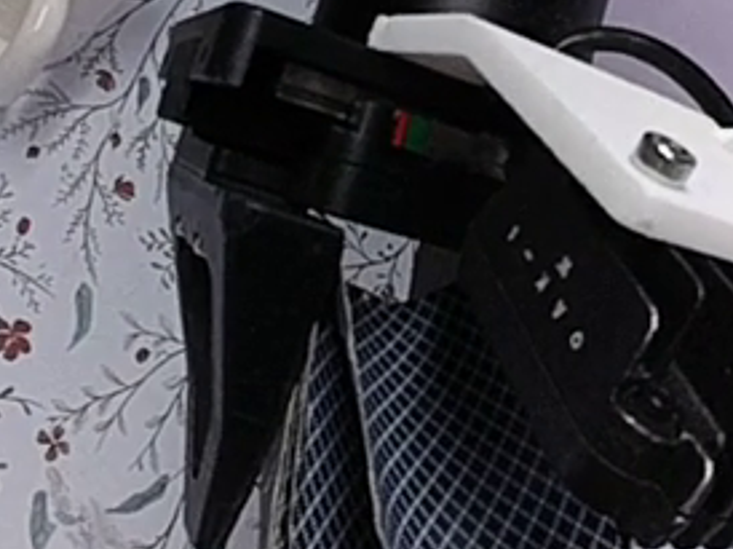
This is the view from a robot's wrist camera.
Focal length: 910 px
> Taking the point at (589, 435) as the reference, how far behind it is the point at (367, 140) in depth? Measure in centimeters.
Approx. 5.5 cm.
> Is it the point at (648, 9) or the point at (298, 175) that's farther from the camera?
The point at (648, 9).
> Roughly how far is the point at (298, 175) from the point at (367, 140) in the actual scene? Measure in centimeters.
Approx. 1.6 cm.
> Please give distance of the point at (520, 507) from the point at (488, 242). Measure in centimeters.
Approx. 5.3 cm.
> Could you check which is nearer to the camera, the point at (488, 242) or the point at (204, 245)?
The point at (488, 242).
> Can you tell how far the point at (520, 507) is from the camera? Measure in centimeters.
Approx. 14.5 cm.
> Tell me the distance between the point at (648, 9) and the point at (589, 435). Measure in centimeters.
Approx. 60.6 cm.
